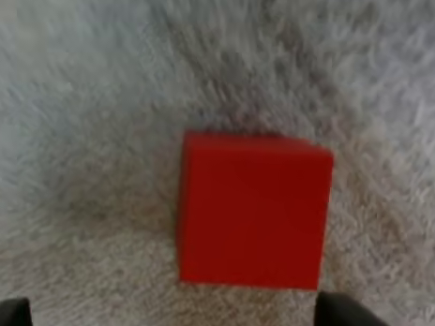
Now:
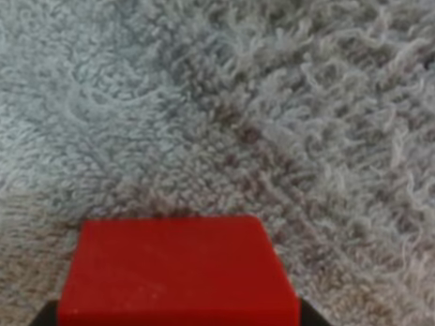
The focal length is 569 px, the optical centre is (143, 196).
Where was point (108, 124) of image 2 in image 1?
[239, 65]
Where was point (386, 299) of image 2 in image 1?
[396, 216]
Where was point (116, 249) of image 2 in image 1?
[236, 143]
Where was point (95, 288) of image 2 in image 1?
[234, 152]
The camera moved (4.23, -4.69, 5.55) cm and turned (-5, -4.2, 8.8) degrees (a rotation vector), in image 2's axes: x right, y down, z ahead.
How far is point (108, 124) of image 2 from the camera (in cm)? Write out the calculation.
In image 1: (239, 65)
Lens distortion: small
With the camera's turn undone = (239, 65) rotated by (5, 4.2, -8.8) degrees = (259, -8)
Disparity in x = 259 - 108 = 151 px
Pixels from centre = 259 - 143 = 116 px
Depth = (focal length × move right - pixels from centre × move ahead) / disparity = (569 × 4.23 - 116 × 5.55) / 151 = (2406.87 - 643.8) / 151 = 1763.07 / 151 = 11.7 cm
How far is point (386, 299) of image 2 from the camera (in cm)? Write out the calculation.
In image 1: (396, 216)
Lens distortion: small
With the camera's turn undone = (396, 216) rotated by (5, 4.2, -8.8) degrees = (445, 122)
Disparity in y = 122 - 299 = -177 px
Pixels from centre = 122 - 196 = -74 px
Depth = (focal length × move down - pixels from centre × move ahead) / disparity = (569 × (-4.69) - (-74) × 5.55) / (-177) = (-2668.61 - (-410.7)) / (-177) = -2257.91 / (-177) = 12.8 cm
